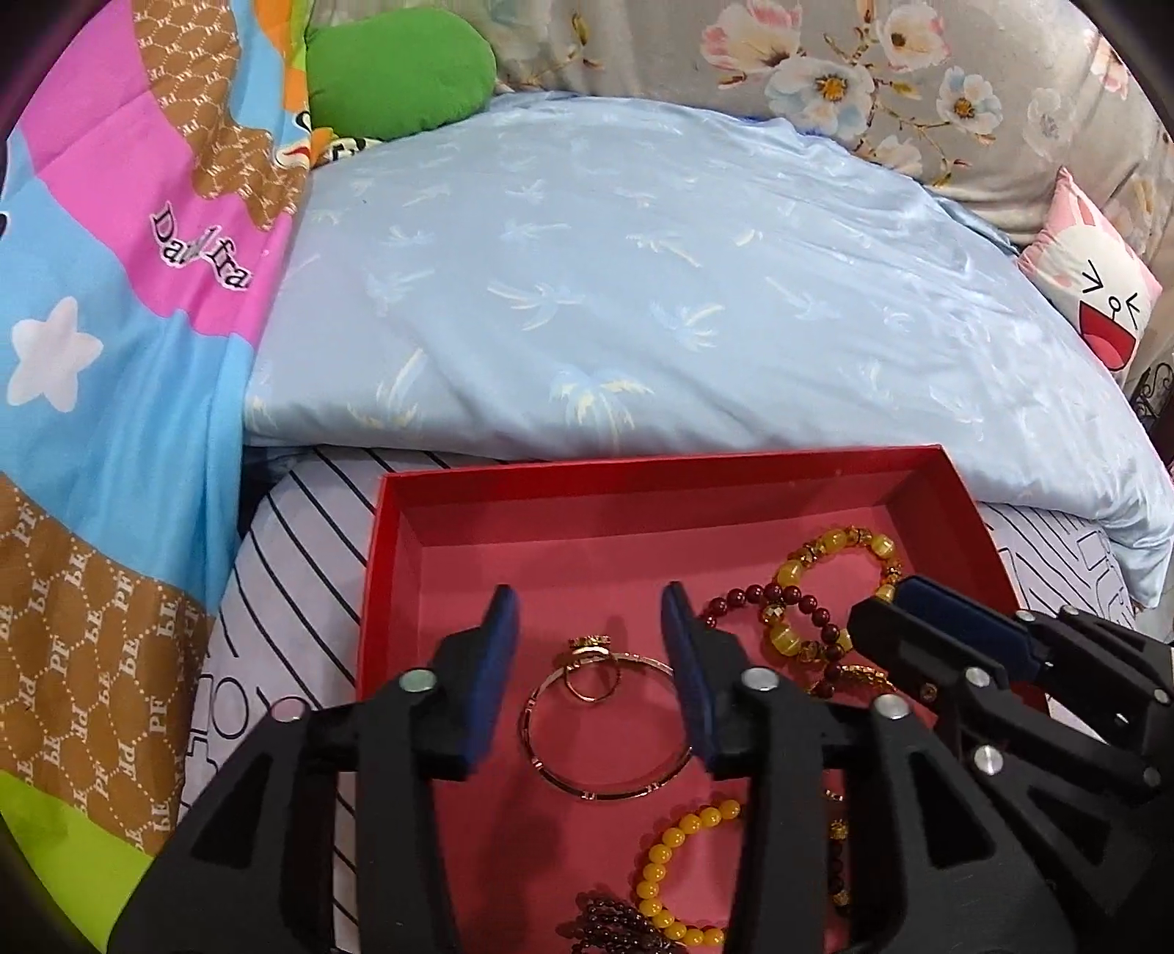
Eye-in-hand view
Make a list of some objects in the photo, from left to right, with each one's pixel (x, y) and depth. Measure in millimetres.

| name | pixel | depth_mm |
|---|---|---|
| light blue blanket | [540, 277] | 228 |
| gold bangle | [584, 652] | 152 |
| red box | [585, 548] | 178 |
| gold ring | [585, 652] | 152 |
| dark red bead bracelet | [773, 598] | 161 |

